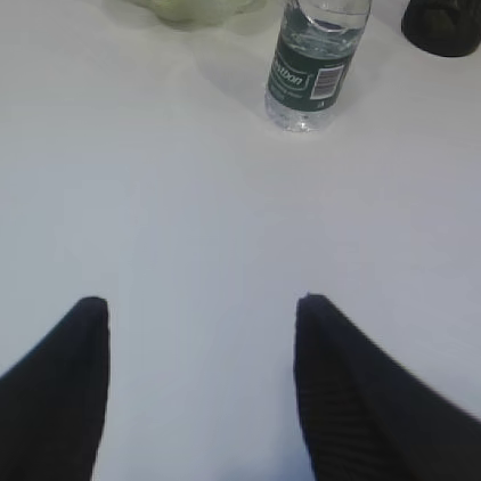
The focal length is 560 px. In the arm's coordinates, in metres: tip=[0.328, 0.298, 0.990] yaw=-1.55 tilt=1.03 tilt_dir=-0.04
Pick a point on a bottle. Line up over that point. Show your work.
Bottle: pixel (329, 2)
Going straight down, the gripper lands: below the picture
Offset right in the picture ≈ 0.100 m
Offset up in the picture ≈ 0.287 m
Picture right, in the arm's axes = (cos(yaw), sin(yaw)) = (cos(-1.55), sin(-1.55)) = (0.021, -1.000)
Picture up, in the arm's axes = (-sin(yaw), cos(yaw)) = (1.000, 0.021)
Move = offset right * picture right + offset up * picture up = 0.100 * (0.021, -1.000) + 0.287 * (1.000, 0.021) = (0.289, -0.094) m
Target = tip + move = (0.328, 0.298) + (0.289, -0.094) = (0.617, 0.204) m
Distance to move = sqrt(0.289^2 + (-0.094)^2) = 0.304 m
Lined up before moving (within 0.02 m)? 0.304 >= 0.02, so no
